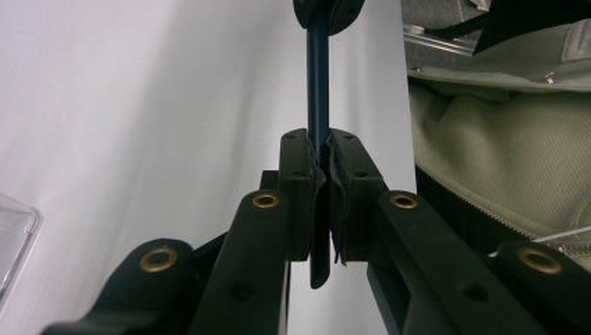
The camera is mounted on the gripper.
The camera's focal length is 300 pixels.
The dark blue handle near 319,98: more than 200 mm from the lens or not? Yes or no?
no
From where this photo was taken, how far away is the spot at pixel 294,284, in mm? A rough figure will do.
163 mm
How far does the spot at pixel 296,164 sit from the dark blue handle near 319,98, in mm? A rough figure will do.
26 mm
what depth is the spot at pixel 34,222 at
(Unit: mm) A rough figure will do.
154 mm
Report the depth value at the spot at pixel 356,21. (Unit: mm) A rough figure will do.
258 mm
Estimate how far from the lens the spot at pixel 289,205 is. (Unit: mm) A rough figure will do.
74 mm
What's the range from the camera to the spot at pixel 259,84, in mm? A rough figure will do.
216 mm
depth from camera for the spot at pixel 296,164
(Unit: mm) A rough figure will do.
88 mm
